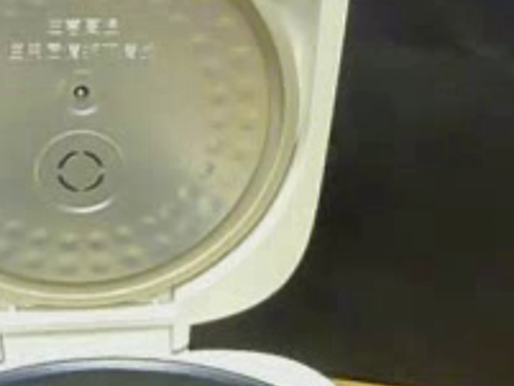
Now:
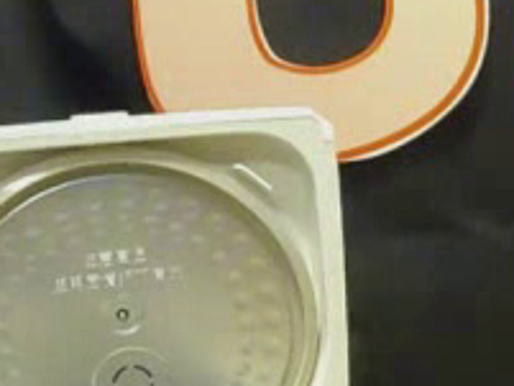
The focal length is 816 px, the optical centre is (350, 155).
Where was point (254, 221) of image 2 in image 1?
[247, 6]
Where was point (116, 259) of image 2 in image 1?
[84, 29]
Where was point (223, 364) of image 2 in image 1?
[185, 162]
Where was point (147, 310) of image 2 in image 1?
[109, 91]
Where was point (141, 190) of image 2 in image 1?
out of view
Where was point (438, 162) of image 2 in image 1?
out of view
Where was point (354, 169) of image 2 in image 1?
out of view
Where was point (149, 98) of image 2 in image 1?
out of view
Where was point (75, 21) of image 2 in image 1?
out of view
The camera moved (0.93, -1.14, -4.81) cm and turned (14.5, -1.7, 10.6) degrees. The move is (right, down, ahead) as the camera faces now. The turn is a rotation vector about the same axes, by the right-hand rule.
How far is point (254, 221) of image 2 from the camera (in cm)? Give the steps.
Match in image 1: (247, 6)
Lens distortion: too large to triangulate
Depth ≈ 42.2 cm
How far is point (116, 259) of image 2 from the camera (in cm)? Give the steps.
Match in image 1: (84, 29)
Lens distortion: too large to triangulate
Depth ≈ 39.8 cm
